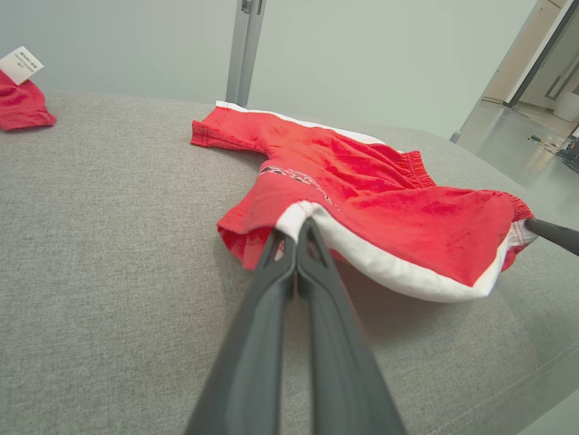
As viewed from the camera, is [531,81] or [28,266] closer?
[28,266]

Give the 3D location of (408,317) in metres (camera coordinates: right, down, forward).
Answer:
(0.090, 0.076, 0.226)

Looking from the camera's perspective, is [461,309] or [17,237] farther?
[461,309]

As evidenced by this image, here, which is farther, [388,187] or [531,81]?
[531,81]

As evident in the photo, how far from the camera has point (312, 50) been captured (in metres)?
0.743

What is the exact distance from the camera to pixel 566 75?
3.743 metres

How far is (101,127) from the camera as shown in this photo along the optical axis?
0.291 m

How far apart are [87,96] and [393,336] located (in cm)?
42.3

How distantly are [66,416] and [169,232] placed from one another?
0.380 feet

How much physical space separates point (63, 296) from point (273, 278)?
0.153 meters

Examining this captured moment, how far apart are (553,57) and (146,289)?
530.9 centimetres

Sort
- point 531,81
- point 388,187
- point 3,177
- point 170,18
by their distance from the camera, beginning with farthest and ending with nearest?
point 531,81, point 170,18, point 388,187, point 3,177

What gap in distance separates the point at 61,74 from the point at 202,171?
1.747 feet

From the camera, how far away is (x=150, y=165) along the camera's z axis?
26.1 centimetres

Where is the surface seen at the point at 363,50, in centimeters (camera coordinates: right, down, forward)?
(20.5, -46.2, 79.7)

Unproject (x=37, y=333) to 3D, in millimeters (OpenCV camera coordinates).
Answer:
(-130, 60, 147)

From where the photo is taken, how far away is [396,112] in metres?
0.994

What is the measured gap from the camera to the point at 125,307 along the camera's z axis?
0.553 feet

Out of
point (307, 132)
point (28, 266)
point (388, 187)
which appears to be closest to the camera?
point (28, 266)

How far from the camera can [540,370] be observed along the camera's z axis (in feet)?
0.801

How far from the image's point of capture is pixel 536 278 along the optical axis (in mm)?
316

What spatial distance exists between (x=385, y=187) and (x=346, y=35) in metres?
0.626

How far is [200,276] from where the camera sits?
19.6 cm
